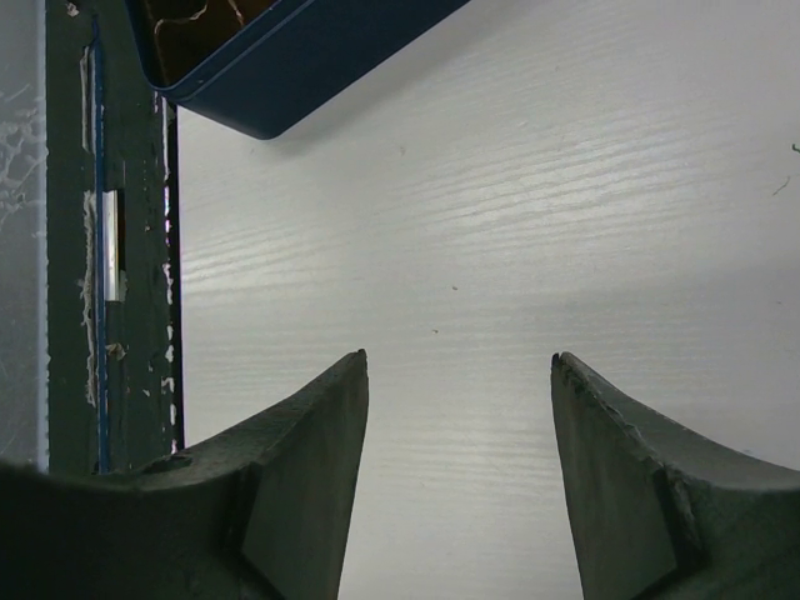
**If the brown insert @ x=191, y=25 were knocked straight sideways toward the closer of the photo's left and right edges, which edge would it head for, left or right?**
left

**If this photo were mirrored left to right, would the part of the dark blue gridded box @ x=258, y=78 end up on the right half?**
yes

